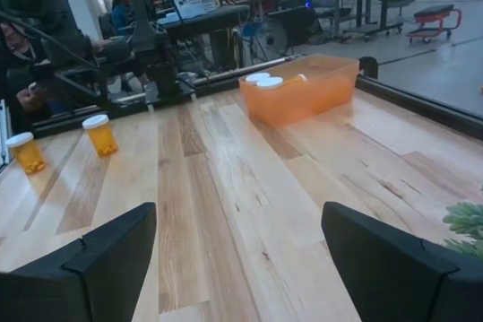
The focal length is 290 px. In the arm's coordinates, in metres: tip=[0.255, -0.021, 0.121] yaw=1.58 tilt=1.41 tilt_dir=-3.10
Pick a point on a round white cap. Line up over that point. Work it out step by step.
Round white cap: at (270, 83)
Where the gripper would land: below the image
Offset right in the image ≈ 0.075 m
Offset up in the image ≈ 0.408 m
Image right, in the arm's axes = (cos(yaw), sin(yaw)) = (cos(1.58), sin(1.58)) = (-0.009, 1.000)
Image up, in the arm's axes = (-sin(yaw), cos(yaw)) = (-1.000, -0.009)
Move = offset right × image right + offset up × image up = 0.075 × (-0.009, 1.000) + 0.408 × (-1.000, -0.009) = (-0.409, 0.071) m
Target = tip + move = (0.255, -0.021) + (-0.409, 0.071) = (-0.154, 0.050) m
Distance to move = √((-0.409)² + 0.071²) = 0.415 m
Lined up before the move (within 0.02 m)? 0.415 ≥ 0.02, so no
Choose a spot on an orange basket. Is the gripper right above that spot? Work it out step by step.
Orange basket: at (315, 90)
Where the gripper would land: below the image
Offset right in the image ≈ 0.148 m
Offset up in the image ≈ 0.394 m
Image right, in the arm's axes = (cos(yaw), sin(yaw)) = (cos(1.58), sin(1.58)) = (-0.009, 1.000)
Image up, in the arm's axes = (-sin(yaw), cos(yaw)) = (-1.000, -0.009)
Move = offset right × image right + offset up × image up = 0.148 × (-0.009, 1.000) + 0.394 × (-1.000, -0.009) = (-0.395, 0.144) m
Target = tip + move = (0.255, -0.021) + (-0.395, 0.144) = (-0.140, 0.123) m
Distance to move = √((-0.395)² + 0.144²) = 0.420 m
Lined up (within 0.02 m)? 0.420 ≥ 0.02, so no
